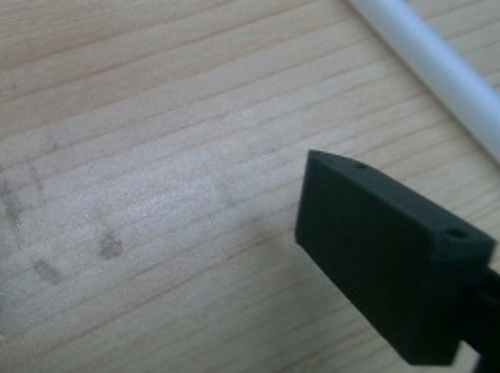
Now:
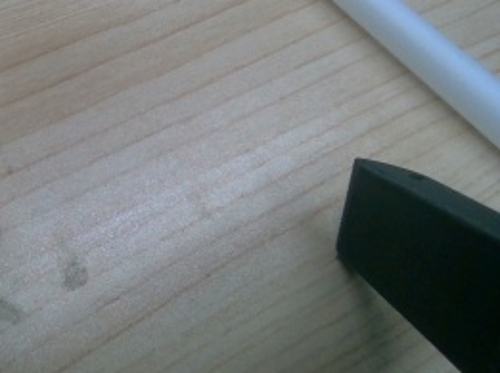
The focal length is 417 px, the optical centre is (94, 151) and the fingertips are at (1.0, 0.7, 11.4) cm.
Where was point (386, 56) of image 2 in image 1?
[409, 75]
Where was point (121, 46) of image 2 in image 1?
[164, 43]
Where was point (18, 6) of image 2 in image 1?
out of view
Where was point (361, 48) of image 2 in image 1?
[386, 66]
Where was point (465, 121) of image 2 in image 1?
[475, 140]
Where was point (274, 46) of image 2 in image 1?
[306, 57]
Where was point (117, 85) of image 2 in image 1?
[158, 78]
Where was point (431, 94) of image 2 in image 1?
[447, 113]
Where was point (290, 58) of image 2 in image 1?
[318, 69]
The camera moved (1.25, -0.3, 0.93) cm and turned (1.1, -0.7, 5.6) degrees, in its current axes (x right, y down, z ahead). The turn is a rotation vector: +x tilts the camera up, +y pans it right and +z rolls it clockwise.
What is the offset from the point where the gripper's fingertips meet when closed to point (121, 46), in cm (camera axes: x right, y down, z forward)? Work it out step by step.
Match in image 1: (164, 43)
Lens distortion: small
With the camera's turn undone = (164, 43) rotated by (-1.1, 0.7, -5.6) degrees = (158, 45)
Parallax in x = 158 - 121 = 37 px
Pixels from centre = 158 - 94 = 64 px
Depth = (focal length * move right - pixels from centre * move ahead) / parallax = (417 * 1.25 - 64 * 0.93) / 37 = (521.25 - 59.52) / 37 = 461.73 / 37 = 12.5 cm
Right of the camera = (x - centre x) * depth / focal length = (121 - 94) * 12.5 / 417 = 0.8 cm
Down from the camera = (y - centre y) * depth / focal length = (46 - 151) * 12.5 / 417 = -3.1 cm
From the fingertips = (right, down, depth) - fingertips = (0.8, -3.1, 12.5) - (1.0, 0.7, 11.4) = (-0.2, -3.8, 1.1) cm
Would closing now pinch that exact spot? no
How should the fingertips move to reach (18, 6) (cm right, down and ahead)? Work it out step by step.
Match in image 1: out of view, so can't triangulate
Depth by eye ≈ 13.2 cm
Right of the camera = (x - centre x) * depth / focal length = (18 - 94) * 13.2 / 417 = -2.4 cm
Down from the camera = (y - centre y) * depth / focal length = (6 - 151) * 13.2 / 417 = -4.6 cm
From the fingertips = (right, down, depth) - fingertips = (-2.4, -4.6, 13.2) - (1.0, 0.7, 11.4) = (-3.4, -5.3, 1.8) cm
Would closing now pinch that exact spot? no
